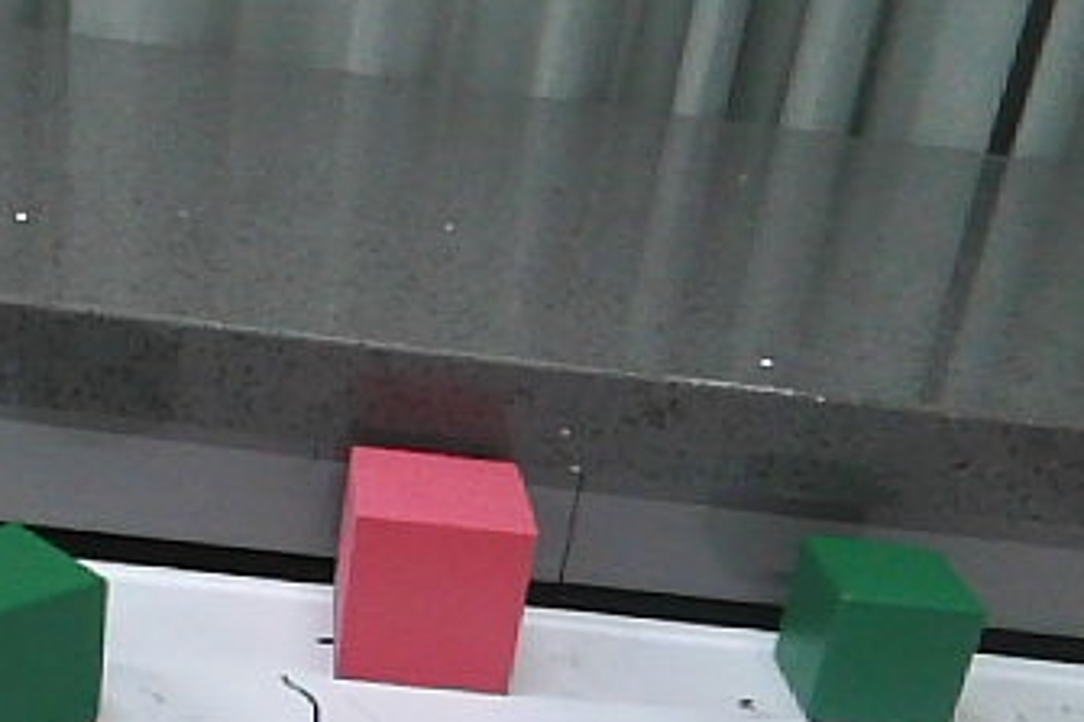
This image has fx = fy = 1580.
I'm about to grab the red cube at column 438, row 526. How wide is it?
Options: 61 millimeters | 11 millimeters | 35 millimeters | 20 millimeters
61 millimeters
From the camera, how far is the red cube at column 438, row 526?
Options: 981 millimeters | 259 millimeters | 504 millimeters | 133 millimeters
504 millimeters
